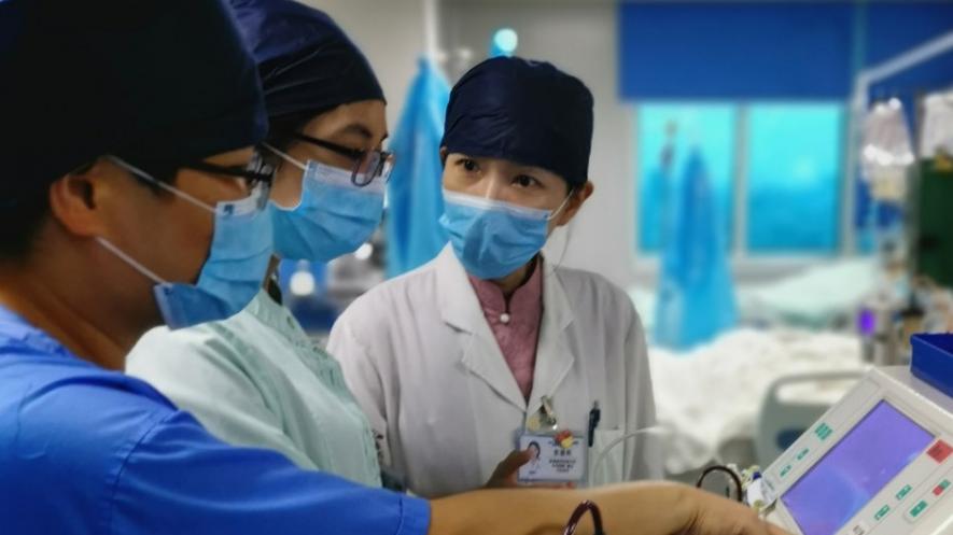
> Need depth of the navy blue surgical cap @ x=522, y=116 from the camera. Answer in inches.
55.1 inches
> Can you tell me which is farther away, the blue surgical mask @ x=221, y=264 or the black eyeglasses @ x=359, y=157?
the black eyeglasses
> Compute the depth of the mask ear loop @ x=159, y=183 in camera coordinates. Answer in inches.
40.7 inches
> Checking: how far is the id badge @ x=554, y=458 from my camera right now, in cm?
139.6 centimeters
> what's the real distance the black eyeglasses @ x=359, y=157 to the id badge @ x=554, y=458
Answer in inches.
15.6 inches
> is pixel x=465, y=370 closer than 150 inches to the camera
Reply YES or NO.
YES
